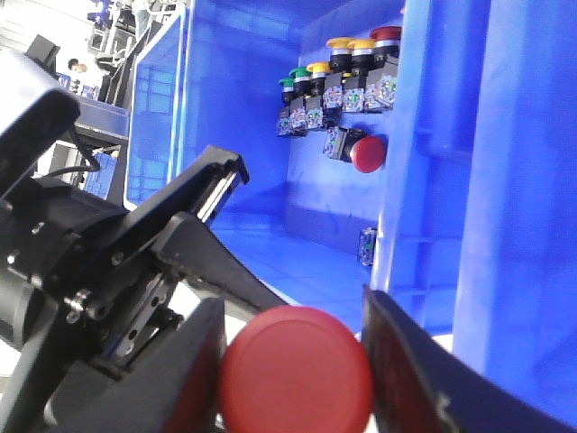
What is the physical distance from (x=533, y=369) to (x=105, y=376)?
0.570 ft

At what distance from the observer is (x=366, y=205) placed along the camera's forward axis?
476 mm

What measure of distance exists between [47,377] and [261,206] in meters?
0.458

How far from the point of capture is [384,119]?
47.0 centimetres

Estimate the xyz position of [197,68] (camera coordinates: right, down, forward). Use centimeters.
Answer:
(-11.3, -17.8, 57.3)

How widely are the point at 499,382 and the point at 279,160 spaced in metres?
0.501

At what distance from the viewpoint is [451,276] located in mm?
237

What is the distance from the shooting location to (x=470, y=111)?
21.4cm

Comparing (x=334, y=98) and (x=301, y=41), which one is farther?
(x=301, y=41)

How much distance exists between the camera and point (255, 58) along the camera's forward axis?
1.993ft

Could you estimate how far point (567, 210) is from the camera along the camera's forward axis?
0.581 feet

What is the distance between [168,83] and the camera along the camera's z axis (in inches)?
37.75

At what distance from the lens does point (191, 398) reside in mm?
85

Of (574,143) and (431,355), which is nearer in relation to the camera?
(431,355)

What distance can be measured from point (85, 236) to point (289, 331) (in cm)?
12.7

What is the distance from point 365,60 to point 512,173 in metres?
0.326

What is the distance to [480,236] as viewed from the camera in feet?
0.547

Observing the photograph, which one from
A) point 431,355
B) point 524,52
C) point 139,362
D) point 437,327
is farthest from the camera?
point 437,327

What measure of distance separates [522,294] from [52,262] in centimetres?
18.5

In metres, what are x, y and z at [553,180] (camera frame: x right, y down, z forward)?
(0.102, -0.010, 0.172)

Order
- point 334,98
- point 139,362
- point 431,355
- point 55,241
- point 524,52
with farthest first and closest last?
point 334,98
point 139,362
point 55,241
point 524,52
point 431,355

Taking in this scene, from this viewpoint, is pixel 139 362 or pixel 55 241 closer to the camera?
pixel 55 241

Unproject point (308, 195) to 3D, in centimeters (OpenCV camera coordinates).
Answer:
(3.0, -1.4, 58.3)
